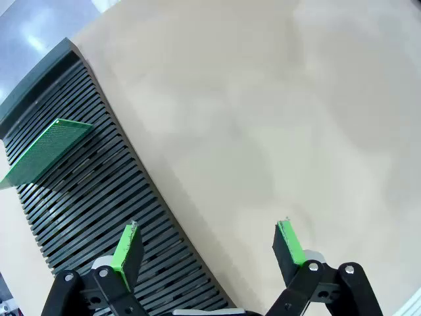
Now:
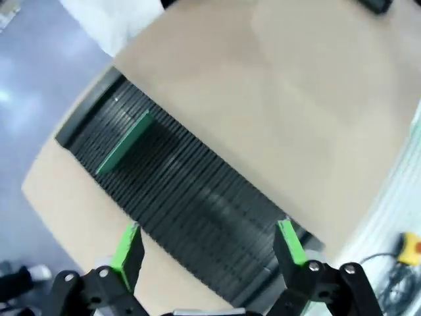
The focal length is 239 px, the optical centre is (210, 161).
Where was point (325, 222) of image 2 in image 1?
out of view
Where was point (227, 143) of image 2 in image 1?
[189, 193]
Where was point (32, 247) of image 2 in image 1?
hidden
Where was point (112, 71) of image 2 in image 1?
[63, 45]
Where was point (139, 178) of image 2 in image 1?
[57, 205]
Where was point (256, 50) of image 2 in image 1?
[281, 51]
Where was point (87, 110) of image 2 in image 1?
[24, 93]
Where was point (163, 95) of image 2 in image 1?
[121, 92]
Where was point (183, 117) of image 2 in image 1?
[137, 132]
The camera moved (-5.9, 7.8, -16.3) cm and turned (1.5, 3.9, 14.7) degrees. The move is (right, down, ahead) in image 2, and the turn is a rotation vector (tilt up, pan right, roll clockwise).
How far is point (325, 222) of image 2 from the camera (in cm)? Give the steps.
Same point in image 1: out of view, so can't triangulate
Depth by eye: about 38.3 cm
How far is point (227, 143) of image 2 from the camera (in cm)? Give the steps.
Same point in image 1: (189, 193)
Lens distortion: small
With the camera's turn undone = (189, 193) rotated by (-1.5, -3.9, -14.7) degrees = (182, 206)
Disparity in y = 206 - 143 = 63 px
Pixels from centre = 206 - 161 = 45 px
Depth = (focal length * move down - pixels from centre * move ahead) / disparity = (239 * 7.8 - 45 * (-16.3)) / 63 = (1864.2 - (-733.5)) / 63 = 2597.7 / 63 = 41.2 cm
